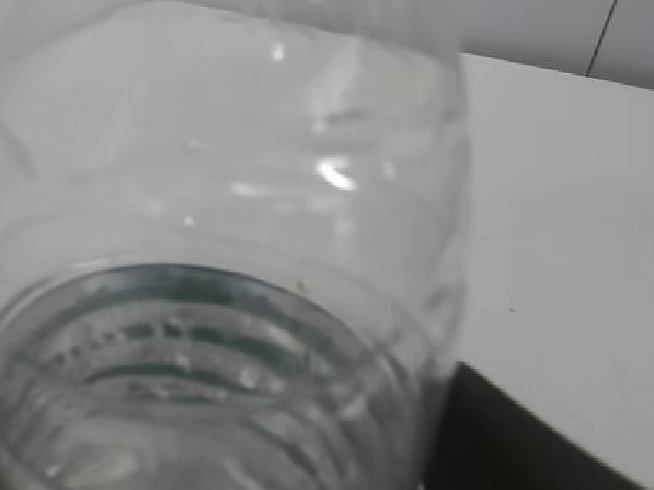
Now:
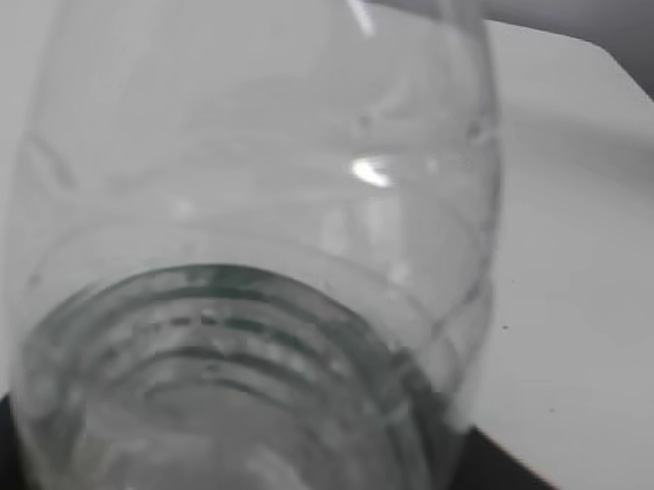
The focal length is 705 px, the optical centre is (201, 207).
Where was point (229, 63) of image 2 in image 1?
[470, 170]
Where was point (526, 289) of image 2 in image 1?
out of view
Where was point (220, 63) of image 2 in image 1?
[460, 170]
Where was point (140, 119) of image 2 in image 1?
[386, 243]
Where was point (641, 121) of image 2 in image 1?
out of view
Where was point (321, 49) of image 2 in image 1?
[571, 152]
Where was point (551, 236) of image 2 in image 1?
out of view
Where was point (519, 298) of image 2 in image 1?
out of view
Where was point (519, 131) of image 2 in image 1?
out of view
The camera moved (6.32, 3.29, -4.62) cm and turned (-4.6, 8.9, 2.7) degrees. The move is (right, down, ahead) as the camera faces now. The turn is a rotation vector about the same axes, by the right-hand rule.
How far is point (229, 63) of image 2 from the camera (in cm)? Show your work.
Same point in image 1: (470, 170)
Lens distortion: small
Corrected for the turn = (470, 170) rotated by (4.6, -8.9, -2.7) degrees = (349, 106)
Parallax in x = 349 - 229 = 120 px
Pixels from centre = 349 - 201 = 148 px
Depth = (focal length * move right - pixels from centre * move ahead) / parallax = (705 * 6.32 - 148 * (-4.62)) / 120 = (4455.6 - (-683.76)) / 120 = 5139.36 / 120 = 42.8 cm
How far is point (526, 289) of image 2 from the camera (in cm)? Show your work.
Same point in image 1: out of view, so can't triangulate
Depth ~ 28.3 cm
